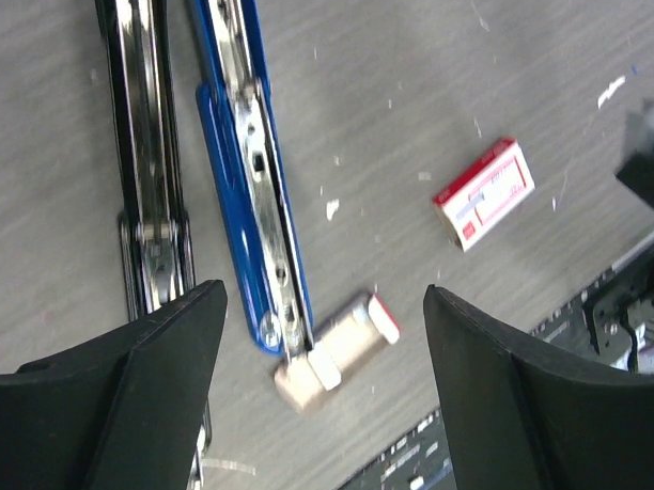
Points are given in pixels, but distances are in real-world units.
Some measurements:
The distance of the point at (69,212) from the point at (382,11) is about 0.184 meters.
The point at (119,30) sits 0.155 meters from the camera.
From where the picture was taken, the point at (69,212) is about 0.188 meters away.
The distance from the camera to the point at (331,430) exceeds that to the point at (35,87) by 0.120 meters.
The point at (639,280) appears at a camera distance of 0.376 meters.
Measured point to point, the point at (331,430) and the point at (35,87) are 0.259 meters apart.
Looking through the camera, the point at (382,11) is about 0.219 meters away.
